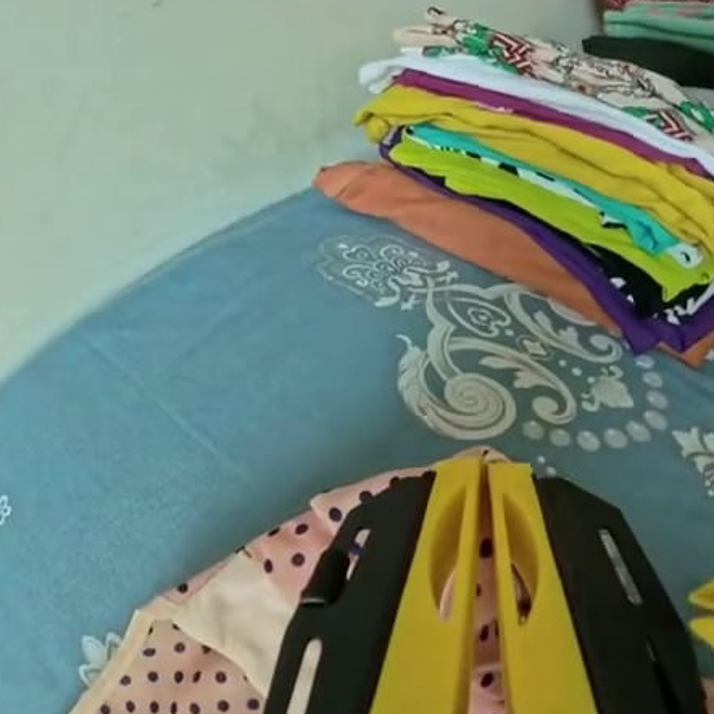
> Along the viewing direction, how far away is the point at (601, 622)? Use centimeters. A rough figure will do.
6
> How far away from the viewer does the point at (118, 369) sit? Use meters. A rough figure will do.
0.42
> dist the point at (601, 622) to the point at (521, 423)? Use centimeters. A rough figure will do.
31
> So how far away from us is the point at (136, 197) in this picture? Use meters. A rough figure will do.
0.49
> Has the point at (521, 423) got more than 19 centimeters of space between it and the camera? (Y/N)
Y.
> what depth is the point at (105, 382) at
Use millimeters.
408
